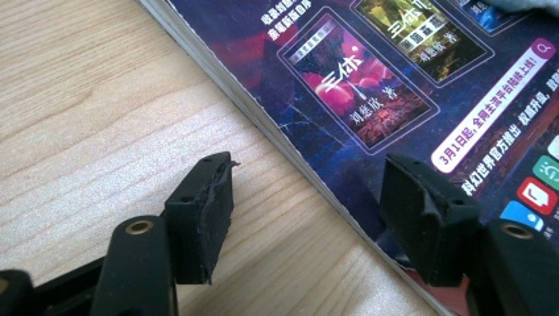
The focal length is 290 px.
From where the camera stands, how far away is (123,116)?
113 mm

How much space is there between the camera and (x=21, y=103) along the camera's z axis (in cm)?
11.0

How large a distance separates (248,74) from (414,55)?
0.077 m

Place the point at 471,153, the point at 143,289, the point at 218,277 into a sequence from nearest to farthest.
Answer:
the point at 143,289
the point at 218,277
the point at 471,153

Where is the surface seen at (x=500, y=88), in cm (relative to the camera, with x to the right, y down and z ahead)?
(10.2, -3.2, 13.1)

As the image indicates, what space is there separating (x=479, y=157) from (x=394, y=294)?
67 millimetres

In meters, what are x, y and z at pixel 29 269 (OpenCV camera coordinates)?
(-0.082, 0.036, 0.093)

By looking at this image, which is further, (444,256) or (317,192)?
(317,192)

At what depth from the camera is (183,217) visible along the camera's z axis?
6.5 centimetres

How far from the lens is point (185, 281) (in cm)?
7.0

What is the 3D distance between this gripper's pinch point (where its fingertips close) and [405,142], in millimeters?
45

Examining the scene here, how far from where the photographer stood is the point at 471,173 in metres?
0.116

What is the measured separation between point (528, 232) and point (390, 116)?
69 mm

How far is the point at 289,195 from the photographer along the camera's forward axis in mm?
111

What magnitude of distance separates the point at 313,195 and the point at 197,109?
5.8cm

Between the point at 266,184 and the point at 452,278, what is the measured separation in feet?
0.216

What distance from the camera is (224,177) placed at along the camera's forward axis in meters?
0.084

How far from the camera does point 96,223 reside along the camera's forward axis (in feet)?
0.327

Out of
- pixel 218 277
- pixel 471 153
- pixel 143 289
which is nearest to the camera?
pixel 143 289

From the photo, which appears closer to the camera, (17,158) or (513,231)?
(513,231)

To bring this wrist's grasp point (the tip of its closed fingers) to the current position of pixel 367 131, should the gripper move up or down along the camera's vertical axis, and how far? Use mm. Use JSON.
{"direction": "up", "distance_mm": 19}

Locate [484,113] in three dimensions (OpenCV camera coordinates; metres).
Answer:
(0.091, -0.020, 0.126)

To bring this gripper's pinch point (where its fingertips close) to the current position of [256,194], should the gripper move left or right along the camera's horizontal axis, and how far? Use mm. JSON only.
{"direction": "left", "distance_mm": 18}

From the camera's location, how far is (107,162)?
10.6cm

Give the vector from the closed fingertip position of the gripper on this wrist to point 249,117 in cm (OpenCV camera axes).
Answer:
(-2.2, -2.4, 0.5)

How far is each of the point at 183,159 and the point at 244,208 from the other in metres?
0.030

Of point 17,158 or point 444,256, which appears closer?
point 444,256
